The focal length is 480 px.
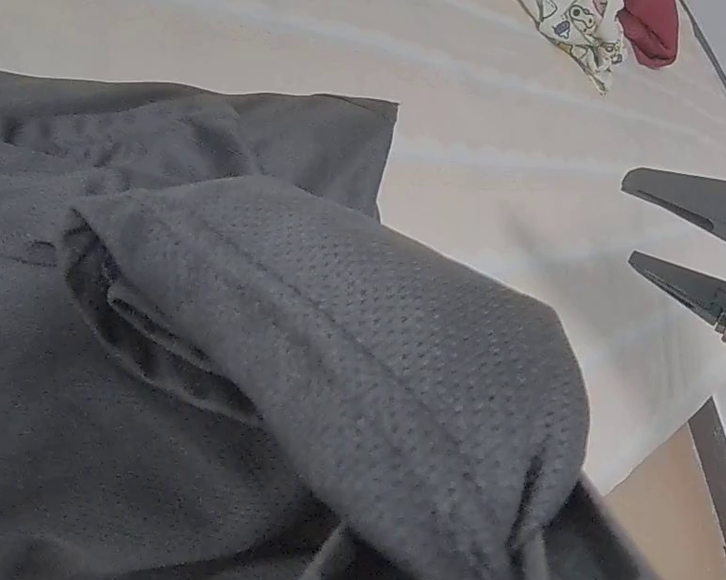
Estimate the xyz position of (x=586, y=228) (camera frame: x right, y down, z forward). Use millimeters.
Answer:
(179, -45, 365)

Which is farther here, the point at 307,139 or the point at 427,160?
the point at 427,160

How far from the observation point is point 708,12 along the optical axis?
2.733ft

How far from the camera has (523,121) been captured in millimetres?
361

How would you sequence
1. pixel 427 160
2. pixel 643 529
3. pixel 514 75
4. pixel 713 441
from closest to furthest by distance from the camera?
pixel 427 160, pixel 514 75, pixel 643 529, pixel 713 441

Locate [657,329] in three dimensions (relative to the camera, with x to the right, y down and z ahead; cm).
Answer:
(25.1, 4.5, 37.9)

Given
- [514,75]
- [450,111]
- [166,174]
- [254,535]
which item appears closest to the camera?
[254,535]

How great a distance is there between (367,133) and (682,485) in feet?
4.119

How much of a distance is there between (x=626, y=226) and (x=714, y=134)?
51.0cm

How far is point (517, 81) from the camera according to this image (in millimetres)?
374

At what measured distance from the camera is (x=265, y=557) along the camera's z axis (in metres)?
0.163

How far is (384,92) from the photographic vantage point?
28.7 centimetres

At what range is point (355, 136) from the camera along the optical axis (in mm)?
242

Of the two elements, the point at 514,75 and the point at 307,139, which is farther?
the point at 514,75

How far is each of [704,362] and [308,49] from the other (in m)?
0.454

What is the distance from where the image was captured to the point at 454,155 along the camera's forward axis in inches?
12.05

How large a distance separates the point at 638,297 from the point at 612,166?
0.139 meters

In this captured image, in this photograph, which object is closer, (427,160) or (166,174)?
(166,174)

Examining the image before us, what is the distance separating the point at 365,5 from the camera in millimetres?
300

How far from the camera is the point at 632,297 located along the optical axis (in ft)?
1.221

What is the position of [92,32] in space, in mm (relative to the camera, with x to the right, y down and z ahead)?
(-133, -111, 198)

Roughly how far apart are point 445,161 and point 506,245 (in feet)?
0.224

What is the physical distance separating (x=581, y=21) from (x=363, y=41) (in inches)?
11.17
